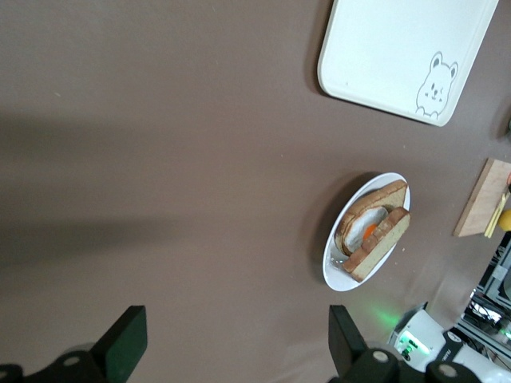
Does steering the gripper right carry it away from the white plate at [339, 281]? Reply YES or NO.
NO
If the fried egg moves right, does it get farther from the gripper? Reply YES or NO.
YES
